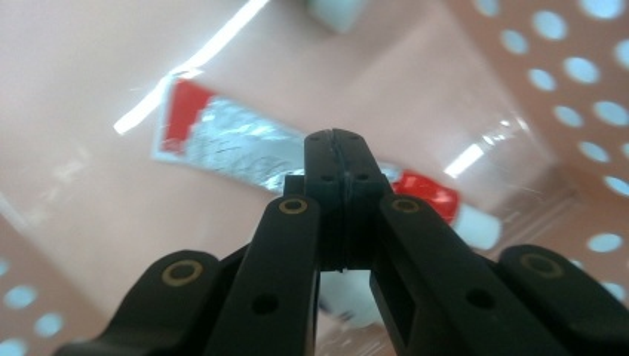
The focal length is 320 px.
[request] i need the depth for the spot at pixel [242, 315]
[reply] The spot at pixel [242, 315] sits about 0.042 meters away.
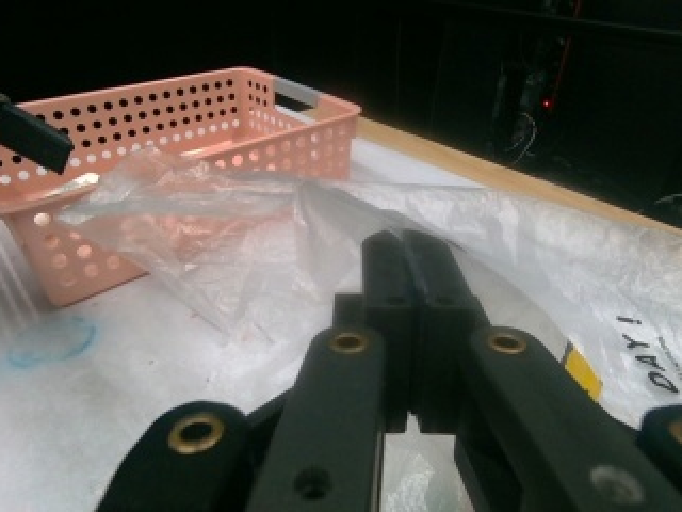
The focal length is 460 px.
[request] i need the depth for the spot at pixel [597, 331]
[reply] The spot at pixel [597, 331] sits about 0.287 meters away.
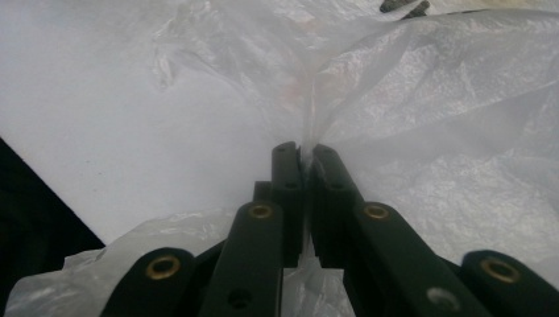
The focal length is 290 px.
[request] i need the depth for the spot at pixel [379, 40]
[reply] The spot at pixel [379, 40] sits about 0.152 meters away.
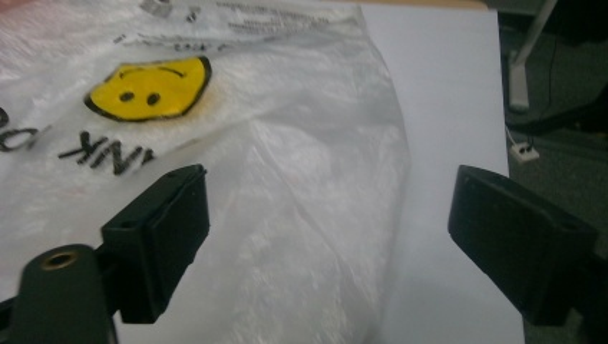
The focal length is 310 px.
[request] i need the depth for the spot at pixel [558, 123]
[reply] The spot at pixel [558, 123] sits about 1.121 meters away.
